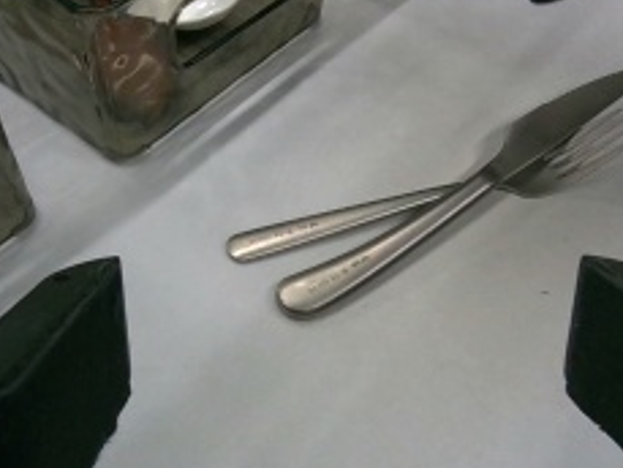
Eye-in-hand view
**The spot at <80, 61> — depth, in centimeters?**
About 20.8 cm.

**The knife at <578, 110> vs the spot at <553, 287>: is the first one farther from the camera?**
yes

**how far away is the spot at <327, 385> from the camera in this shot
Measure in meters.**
It's roughly 0.210 m from the lens.

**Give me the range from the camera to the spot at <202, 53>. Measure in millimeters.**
Roughly 255 mm from the viewpoint.

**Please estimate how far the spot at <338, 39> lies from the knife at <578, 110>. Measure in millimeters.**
Just about 127 mm.

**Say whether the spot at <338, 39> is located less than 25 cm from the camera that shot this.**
no

